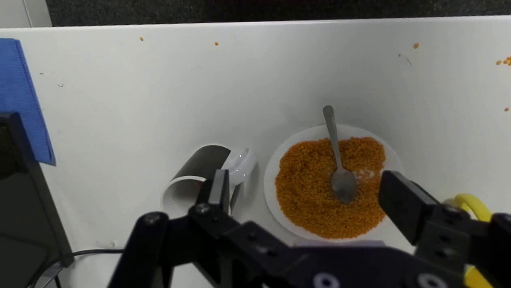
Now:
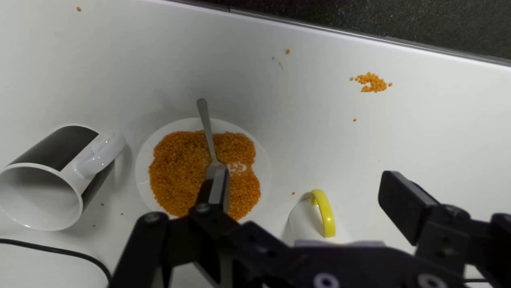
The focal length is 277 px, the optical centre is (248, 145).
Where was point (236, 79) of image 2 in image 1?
[360, 82]
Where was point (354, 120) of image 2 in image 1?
[506, 109]
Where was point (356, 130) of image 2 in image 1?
[510, 121]
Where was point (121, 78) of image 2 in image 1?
[250, 97]
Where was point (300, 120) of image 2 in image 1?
[435, 117]
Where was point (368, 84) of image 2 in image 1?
out of view
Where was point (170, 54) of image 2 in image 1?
[294, 69]
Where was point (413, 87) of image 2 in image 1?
out of view
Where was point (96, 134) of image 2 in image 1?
[229, 150]
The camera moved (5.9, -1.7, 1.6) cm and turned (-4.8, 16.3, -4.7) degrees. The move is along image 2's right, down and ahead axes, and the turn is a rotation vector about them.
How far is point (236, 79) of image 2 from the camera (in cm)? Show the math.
Match in image 1: (360, 82)
Lens distortion: small
Corrected for the turn = (360, 82) rotated by (4.8, -16.3, 4.7) degrees = (282, 68)
Parallax in x = 282 − 236 = 46 px
Pixels from centre = 282 − 248 = 34 px
Depth = (focal length × move right − pixels from centre × move ahead) ÷ parallax = (277 × 5.9 − 34 × 1.6) ÷ 46 = (1634.3 − 54.4) ÷ 46 = 1579.9 ÷ 46 = 34.3 cm
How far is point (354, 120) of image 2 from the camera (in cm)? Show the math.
Match in image 1: (506, 109)
Lens distortion: small
Corrected for the turn = (506, 109) rotated by (4.8, -16.3, 4.7) degrees = (391, 109)
Parallax in x = 391 − 354 = 37 px
Pixels from centre = 391 − 248 = 143 px
Depth = (focal length × move right − pixels from centre × move ahead) ÷ parallax = (277 × 5.9 − 143 × 1.6) ÷ 37 = (1634.3 − 228.8) ÷ 37 = 1405.5 ÷ 37 = 38.0 cm
